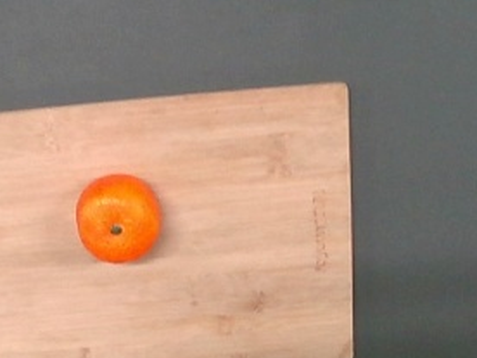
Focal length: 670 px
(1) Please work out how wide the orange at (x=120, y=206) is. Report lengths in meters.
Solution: roughly 0.062 m
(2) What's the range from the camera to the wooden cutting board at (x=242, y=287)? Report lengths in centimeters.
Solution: roughly 56.4 cm
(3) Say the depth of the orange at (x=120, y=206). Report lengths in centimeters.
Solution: roughly 49.5 cm
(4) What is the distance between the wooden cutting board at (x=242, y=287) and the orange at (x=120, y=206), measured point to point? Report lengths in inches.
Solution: roughly 5.4 in
